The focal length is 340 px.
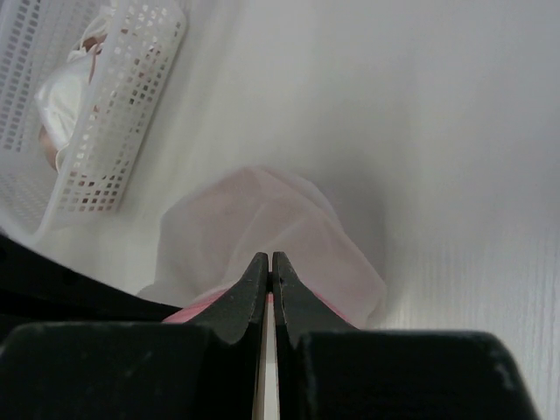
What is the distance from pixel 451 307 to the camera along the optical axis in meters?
0.253

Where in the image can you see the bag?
(263,227)

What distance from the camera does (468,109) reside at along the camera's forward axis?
0.852 feet

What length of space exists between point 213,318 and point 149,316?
0.391 feet

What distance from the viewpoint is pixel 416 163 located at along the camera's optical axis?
0.275 metres

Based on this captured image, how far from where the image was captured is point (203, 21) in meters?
0.413

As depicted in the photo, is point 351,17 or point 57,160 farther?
point 57,160

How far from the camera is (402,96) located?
0.286m

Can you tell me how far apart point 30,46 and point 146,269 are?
1.182 ft

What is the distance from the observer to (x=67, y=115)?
0.372 metres

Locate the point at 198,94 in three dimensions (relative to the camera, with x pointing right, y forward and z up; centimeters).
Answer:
(-9.7, 40.5, 14.1)

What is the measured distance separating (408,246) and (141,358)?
26.7 centimetres

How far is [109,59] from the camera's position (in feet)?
1.091

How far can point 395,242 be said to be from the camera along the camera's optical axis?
27.7cm

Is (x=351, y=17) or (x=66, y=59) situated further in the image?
(x=66, y=59)

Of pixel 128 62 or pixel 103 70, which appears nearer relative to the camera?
pixel 103 70

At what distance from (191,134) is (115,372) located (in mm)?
397

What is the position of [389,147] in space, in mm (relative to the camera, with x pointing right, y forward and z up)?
(92, 287, 55)
